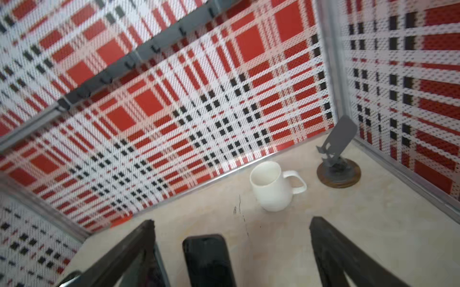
[request] Which direction, right or left, gets the wooden disc at (342,184) over to the phone at (205,249)?
[reply] Left.
[request] Destination is the phone at (205,249). Moving the wooden disc at (342,184) there: closer to the camera or farther from the camera?
[reply] Closer.
[request] The phone at (205,249) is the target. Does the mug at (273,190) need to go farther from the camera or closer to it to reach it? Answer with one word.
[reply] Closer.
[request] In this photo, is the mug at (273,190) on the right or the left side of the gripper?
[reply] Right.
[request] Direction in the image for moving the wooden disc at (342,184) to the phone at (205,249)? Answer up or down.
[reply] Down.
